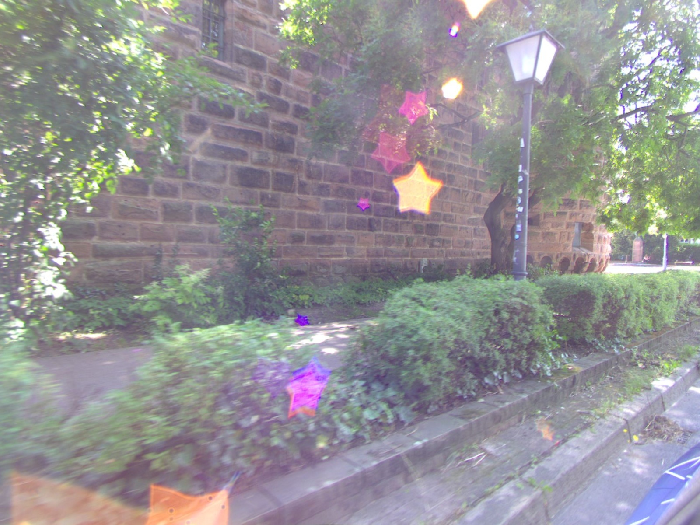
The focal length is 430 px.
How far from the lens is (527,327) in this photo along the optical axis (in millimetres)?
7234

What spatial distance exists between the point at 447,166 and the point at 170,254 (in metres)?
9.72

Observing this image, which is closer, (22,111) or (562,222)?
(22,111)

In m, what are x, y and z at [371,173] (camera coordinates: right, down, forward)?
(0.59, -2.38, 12.03)

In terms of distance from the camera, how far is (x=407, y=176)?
13.3m

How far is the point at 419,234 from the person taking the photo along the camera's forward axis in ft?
45.2

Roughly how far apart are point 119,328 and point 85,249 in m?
2.00

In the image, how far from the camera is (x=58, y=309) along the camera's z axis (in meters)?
6.13

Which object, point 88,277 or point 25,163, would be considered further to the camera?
point 88,277

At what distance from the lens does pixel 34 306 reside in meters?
5.25

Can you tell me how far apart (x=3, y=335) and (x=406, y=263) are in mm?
10415

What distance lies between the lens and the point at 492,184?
6.42 m

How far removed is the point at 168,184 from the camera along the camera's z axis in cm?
816

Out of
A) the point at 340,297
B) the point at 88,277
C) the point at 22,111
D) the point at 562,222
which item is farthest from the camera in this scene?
the point at 562,222

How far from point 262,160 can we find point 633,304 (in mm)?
7319

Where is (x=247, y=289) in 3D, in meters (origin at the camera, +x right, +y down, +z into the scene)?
(-1.65, 0.41, 6.91)

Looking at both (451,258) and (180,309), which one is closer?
(180,309)

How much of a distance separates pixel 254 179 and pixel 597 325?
6.95 meters

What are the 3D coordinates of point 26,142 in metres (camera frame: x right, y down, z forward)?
(-3.44, -1.23, 4.46)

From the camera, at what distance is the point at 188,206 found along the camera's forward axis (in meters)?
8.41

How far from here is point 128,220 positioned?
304 inches

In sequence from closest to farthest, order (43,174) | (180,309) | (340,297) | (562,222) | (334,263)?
(43,174) < (180,309) < (340,297) < (334,263) < (562,222)

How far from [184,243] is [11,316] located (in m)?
3.65
